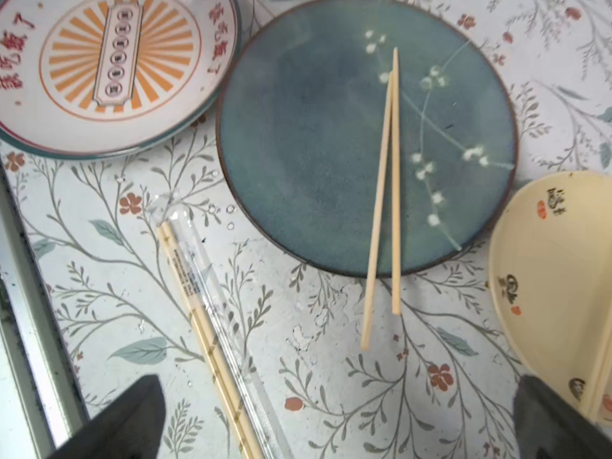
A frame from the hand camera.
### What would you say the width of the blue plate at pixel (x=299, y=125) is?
0.210 m

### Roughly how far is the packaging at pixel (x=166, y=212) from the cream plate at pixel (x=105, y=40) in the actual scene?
0.154 m

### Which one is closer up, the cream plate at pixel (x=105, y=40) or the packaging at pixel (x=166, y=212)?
the packaging

